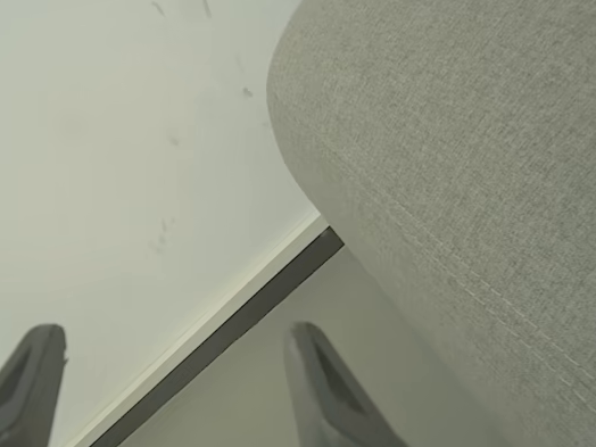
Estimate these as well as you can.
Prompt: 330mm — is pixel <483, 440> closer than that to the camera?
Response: no

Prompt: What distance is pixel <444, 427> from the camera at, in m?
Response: 0.56m

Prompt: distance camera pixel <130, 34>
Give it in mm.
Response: 577mm

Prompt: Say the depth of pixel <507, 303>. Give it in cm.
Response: 23cm

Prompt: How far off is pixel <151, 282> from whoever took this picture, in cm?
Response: 72cm

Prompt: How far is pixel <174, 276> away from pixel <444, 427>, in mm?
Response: 378mm

